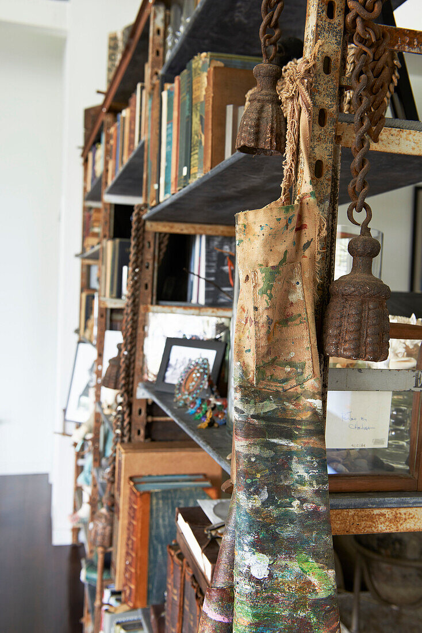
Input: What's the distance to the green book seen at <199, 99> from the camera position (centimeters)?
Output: 161.1 centimeters
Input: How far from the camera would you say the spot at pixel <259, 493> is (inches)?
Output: 45.3 inches
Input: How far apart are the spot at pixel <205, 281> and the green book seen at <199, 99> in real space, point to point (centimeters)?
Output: 50.5 centimeters
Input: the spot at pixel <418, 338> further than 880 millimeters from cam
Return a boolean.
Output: true
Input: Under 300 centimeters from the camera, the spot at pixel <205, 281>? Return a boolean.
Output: true
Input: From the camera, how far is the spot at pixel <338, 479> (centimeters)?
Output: 128.7 centimeters
